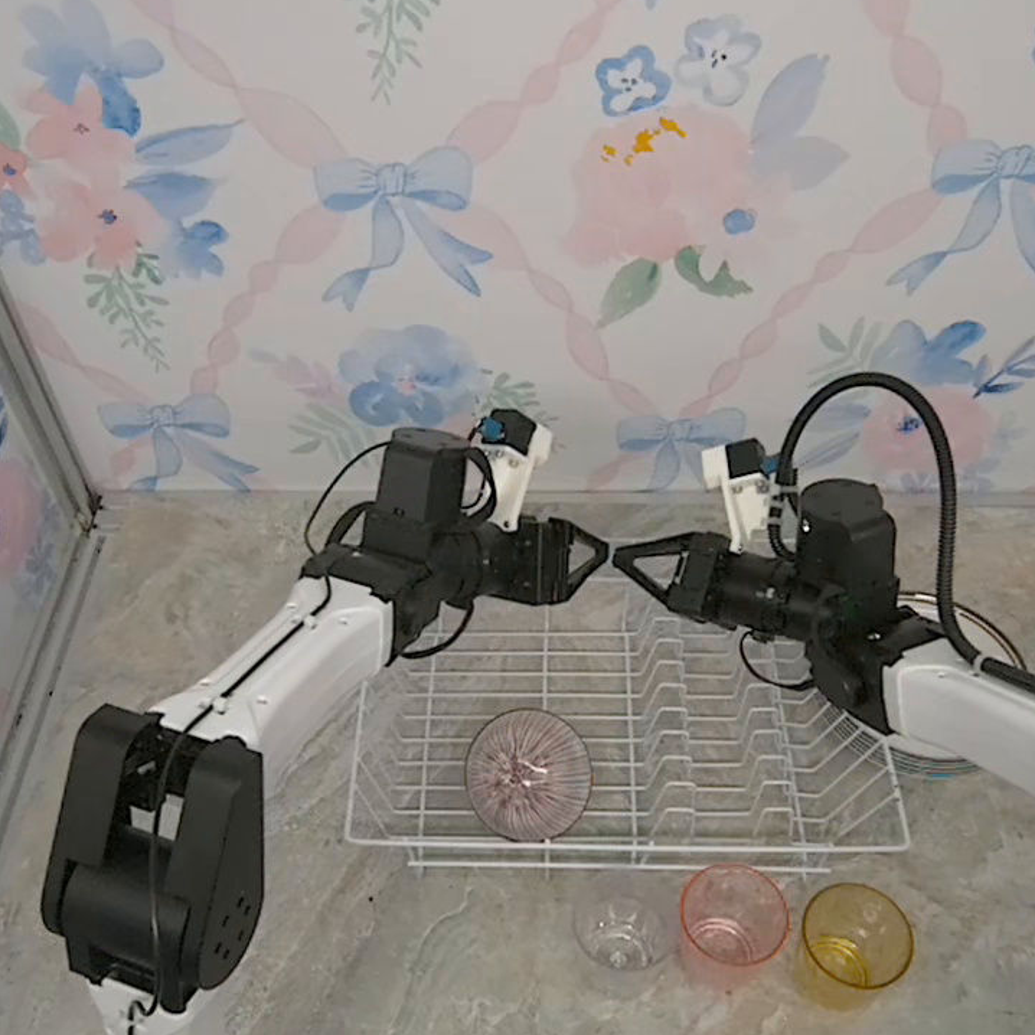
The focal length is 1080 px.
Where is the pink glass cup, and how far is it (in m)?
(731, 929), 0.906 m
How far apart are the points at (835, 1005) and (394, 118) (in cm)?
83.2
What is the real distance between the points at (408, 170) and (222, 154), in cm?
16.4
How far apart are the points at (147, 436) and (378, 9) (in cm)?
53.9
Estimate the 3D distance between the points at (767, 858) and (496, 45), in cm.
72.9
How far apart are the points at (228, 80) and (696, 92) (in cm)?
39.6
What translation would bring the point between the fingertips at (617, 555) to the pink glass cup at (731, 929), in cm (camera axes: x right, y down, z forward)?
9.7, 31.3, 1.4
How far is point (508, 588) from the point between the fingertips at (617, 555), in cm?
10.6
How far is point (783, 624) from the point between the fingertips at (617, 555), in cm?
15.6
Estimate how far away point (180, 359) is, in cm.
112.5
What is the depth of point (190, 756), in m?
0.516
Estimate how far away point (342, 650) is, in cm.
63.7
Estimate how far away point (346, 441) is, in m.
1.204
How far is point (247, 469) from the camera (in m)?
1.236
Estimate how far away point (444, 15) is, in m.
0.872
